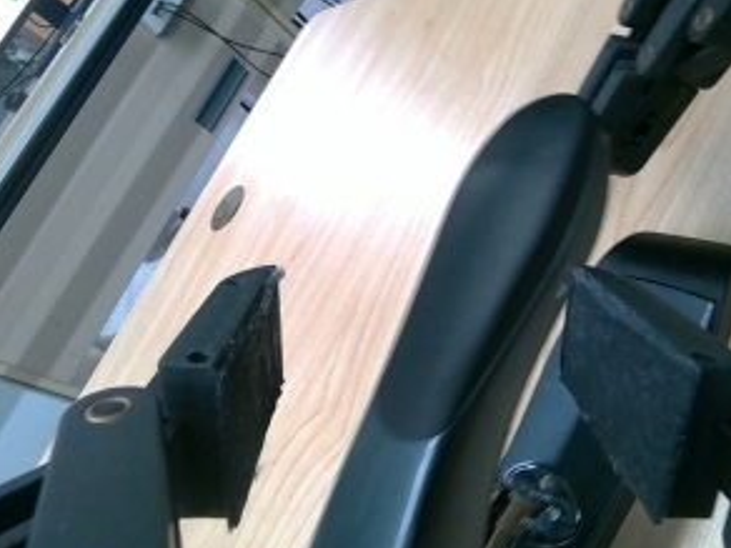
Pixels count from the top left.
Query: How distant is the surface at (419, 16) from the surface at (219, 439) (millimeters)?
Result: 431
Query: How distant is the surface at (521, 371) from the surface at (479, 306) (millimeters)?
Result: 19
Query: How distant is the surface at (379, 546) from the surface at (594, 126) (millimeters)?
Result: 110
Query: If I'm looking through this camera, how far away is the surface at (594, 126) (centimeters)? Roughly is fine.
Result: 13
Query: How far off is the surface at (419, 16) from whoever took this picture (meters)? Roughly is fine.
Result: 0.43
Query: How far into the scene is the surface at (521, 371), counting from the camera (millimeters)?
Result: 130
